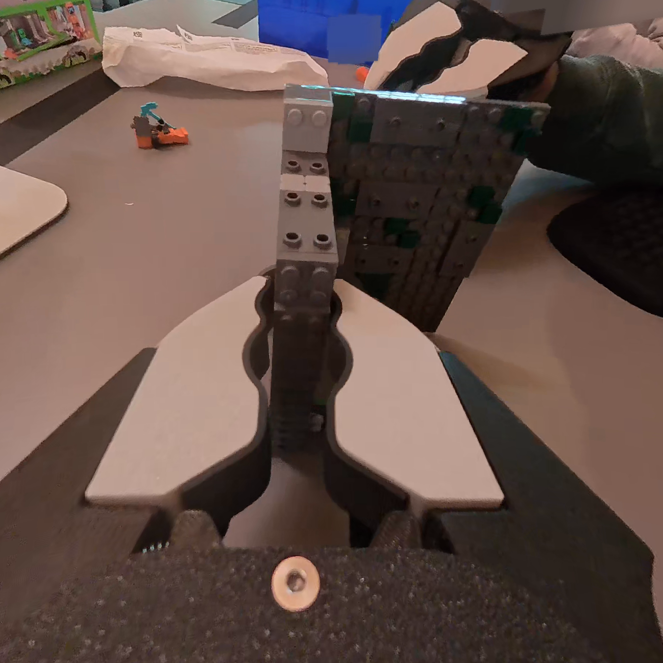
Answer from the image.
<question>Tell me the distance from the viewpoint to the green sleeve located at [647, 126].
(1) 33.1 cm
(2) 15.9 cm</question>
<answer>1</answer>
<question>Figure out whether the grey lego build located at [418, 198] or the white paper bag located at [208, 60] is nearer the camera.
(1) the white paper bag
(2) the grey lego build</question>
<answer>2</answer>
<question>Depth reading at the point at [140, 39]?
(1) 77.4 cm
(2) 28.6 cm
(3) 47.0 cm</question>
<answer>3</answer>
<question>How far does the point at [592, 337] lie from the point of view of this shot?
(1) 15.4 cm
(2) 8.8 cm
(3) 27.1 cm
(4) 47.6 cm</question>
<answer>3</answer>
<question>I'm wondering how far the grey lego build located at [418, 198] is from the point at [576, 258].
(1) 13.0 cm
(2) 4.6 cm
(3) 7.7 cm
(4) 21.8 cm</question>
<answer>4</answer>
